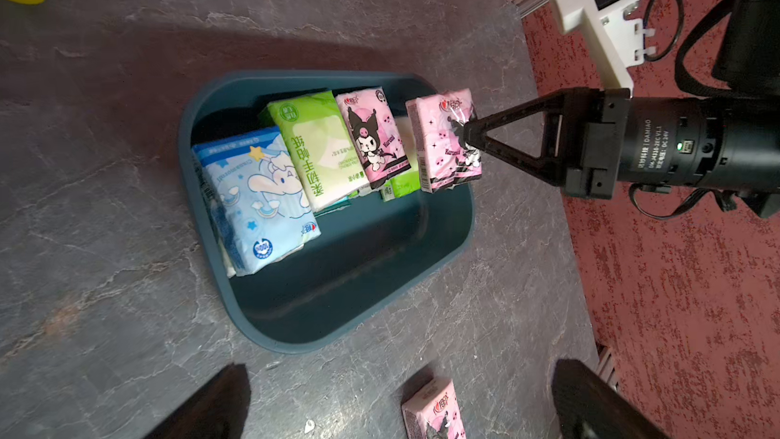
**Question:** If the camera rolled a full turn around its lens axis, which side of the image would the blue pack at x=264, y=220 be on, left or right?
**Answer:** Left.

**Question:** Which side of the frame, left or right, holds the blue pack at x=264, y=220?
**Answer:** Left.

